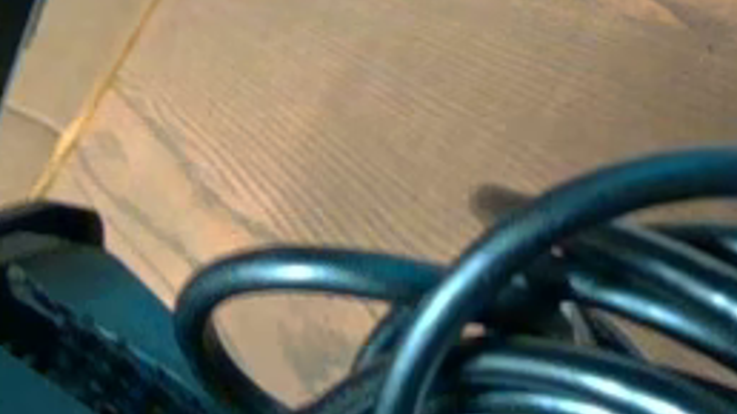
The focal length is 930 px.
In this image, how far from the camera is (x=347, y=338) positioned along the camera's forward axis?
17.90 inches

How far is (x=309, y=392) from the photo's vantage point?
1.505 ft

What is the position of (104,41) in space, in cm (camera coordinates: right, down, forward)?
(-24.1, -15.1, 87.1)

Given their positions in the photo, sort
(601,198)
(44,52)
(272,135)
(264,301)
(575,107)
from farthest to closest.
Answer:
(44,52) → (272,135) → (264,301) → (575,107) → (601,198)

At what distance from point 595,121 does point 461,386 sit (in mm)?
313

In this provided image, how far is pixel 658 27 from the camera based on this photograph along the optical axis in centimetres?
38.7

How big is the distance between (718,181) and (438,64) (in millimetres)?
416

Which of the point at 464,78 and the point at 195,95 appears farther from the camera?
the point at 195,95

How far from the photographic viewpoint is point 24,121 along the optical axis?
867 mm

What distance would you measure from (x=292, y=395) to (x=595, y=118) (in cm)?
20.4

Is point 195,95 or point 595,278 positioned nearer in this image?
point 595,278

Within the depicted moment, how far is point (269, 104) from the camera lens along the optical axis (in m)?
0.621

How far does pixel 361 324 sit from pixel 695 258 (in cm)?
37.0

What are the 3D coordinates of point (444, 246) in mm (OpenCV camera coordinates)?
(36, 19, 430)

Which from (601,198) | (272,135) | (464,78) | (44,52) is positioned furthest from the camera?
(44,52)

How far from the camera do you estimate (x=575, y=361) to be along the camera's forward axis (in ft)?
0.294

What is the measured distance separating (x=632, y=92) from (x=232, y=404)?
0.291m

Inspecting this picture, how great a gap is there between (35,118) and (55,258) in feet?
2.528

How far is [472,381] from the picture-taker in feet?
0.309

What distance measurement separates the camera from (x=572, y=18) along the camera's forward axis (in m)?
0.430

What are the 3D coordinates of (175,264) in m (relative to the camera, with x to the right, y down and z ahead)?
(-0.129, 0.039, 0.630)

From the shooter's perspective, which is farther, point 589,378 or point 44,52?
point 44,52

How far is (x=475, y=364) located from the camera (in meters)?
0.094
